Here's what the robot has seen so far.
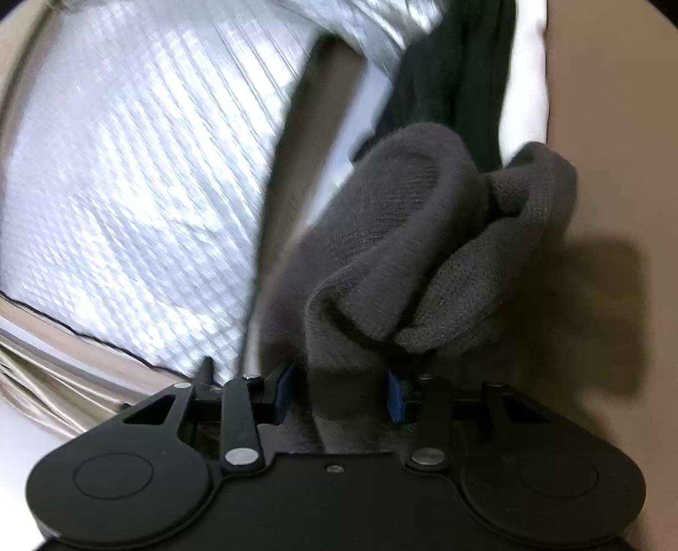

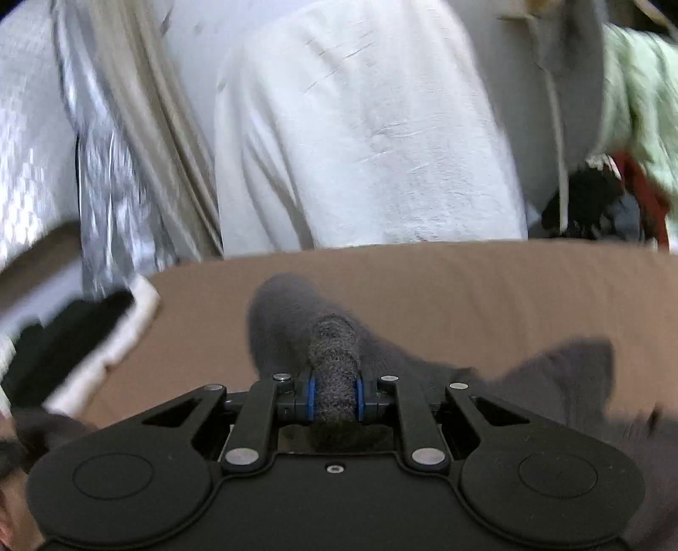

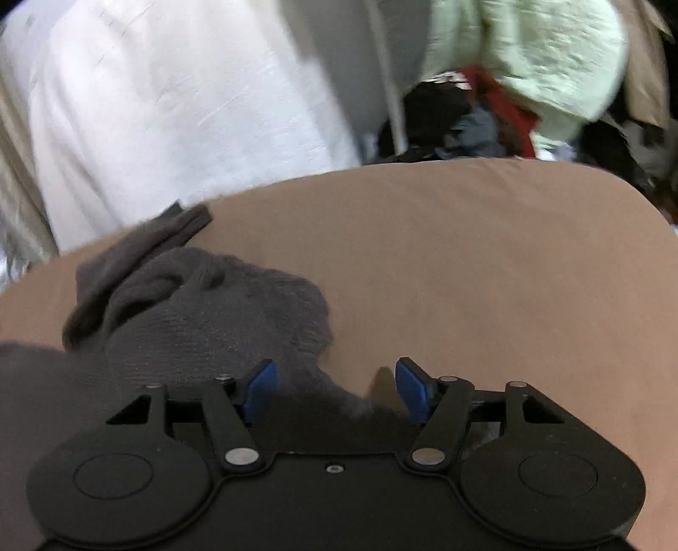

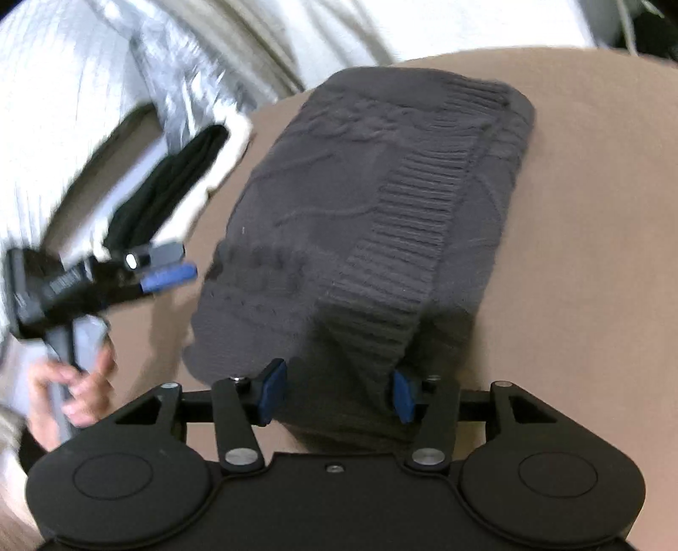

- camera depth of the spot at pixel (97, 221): 101 centimeters
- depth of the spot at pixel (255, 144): 66 centimeters
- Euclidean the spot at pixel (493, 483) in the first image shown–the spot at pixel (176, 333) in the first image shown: 114 centimeters
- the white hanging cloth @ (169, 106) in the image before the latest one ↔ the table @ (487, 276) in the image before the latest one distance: 55 centimeters
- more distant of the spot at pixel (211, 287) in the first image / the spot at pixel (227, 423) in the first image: the spot at pixel (211, 287) in the first image
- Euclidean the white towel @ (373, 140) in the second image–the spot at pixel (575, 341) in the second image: 52 centimeters
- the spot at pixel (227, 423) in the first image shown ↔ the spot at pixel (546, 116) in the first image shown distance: 32 centimeters
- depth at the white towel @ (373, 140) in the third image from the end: 58 centimeters
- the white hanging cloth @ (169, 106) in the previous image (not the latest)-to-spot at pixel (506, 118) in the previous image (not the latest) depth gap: 9 centimeters
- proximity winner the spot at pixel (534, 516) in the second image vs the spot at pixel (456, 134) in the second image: the spot at pixel (534, 516) in the second image
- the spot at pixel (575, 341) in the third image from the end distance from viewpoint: 24 centimeters
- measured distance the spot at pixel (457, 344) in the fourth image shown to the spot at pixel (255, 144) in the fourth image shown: 66 centimeters
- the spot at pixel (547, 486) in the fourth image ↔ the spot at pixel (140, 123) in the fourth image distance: 153 centimeters
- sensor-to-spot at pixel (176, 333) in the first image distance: 103 centimeters
